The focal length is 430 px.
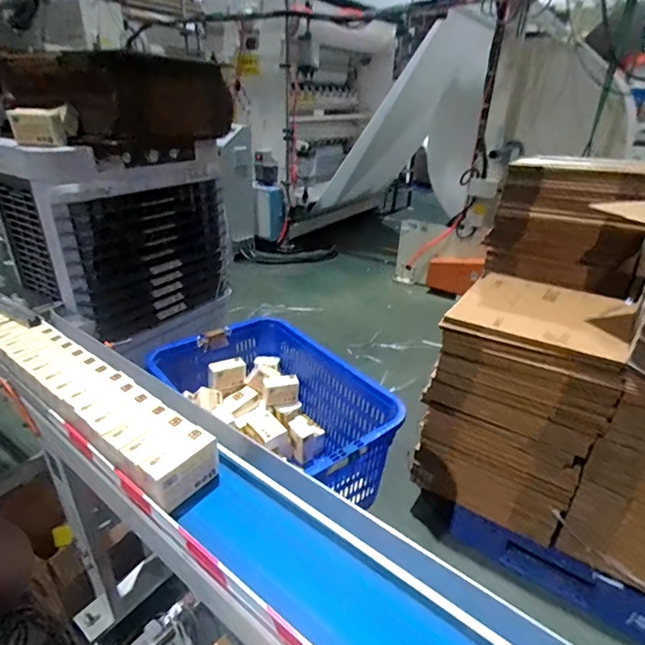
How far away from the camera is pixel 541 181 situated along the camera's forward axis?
1.574 m

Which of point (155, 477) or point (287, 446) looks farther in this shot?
point (287, 446)

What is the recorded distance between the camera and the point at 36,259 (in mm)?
1302

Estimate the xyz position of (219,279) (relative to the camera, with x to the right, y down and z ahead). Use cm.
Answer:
(-41.0, -17.1, 172.4)

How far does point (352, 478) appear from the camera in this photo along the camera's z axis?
1.147 m

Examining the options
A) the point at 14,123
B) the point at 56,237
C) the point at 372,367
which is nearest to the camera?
the point at 14,123

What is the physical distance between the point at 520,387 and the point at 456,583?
89.6cm

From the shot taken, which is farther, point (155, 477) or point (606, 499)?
point (606, 499)

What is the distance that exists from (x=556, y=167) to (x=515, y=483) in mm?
1111

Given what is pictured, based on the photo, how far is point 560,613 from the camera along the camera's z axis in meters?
1.409

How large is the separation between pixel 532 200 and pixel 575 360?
2.285 feet

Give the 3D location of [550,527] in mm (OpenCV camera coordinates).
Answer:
(753, 677, 1436)

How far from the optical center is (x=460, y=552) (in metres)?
1.604

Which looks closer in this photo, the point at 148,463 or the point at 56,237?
the point at 148,463

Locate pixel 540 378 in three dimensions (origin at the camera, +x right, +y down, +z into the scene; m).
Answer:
(0.656, 0.170, 1.307)

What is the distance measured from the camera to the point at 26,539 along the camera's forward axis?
120.1cm

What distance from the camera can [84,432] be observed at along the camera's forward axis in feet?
2.481

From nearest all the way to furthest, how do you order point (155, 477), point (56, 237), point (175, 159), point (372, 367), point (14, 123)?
1. point (155, 477)
2. point (14, 123)
3. point (56, 237)
4. point (175, 159)
5. point (372, 367)

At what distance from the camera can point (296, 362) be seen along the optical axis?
1558mm

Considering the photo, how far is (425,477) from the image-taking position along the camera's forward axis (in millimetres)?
1667

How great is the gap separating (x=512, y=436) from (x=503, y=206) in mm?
884

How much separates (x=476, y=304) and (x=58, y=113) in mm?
1360

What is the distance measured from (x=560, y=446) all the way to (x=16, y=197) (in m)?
1.744
